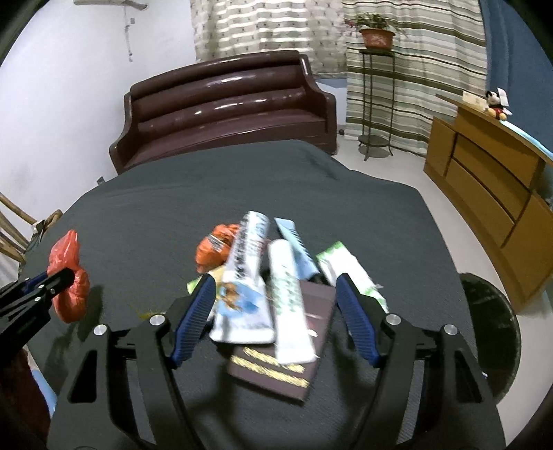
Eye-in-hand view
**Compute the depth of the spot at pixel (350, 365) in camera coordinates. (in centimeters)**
approximately 12.0cm

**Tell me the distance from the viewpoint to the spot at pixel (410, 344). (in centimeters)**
approximately 5.5cm

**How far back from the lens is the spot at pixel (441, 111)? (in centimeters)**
approximately 118.2cm

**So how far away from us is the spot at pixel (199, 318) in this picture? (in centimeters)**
approximately 8.3cm

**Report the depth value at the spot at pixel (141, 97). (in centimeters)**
approximately 145.1cm

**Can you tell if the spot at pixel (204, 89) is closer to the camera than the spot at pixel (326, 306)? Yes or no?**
no

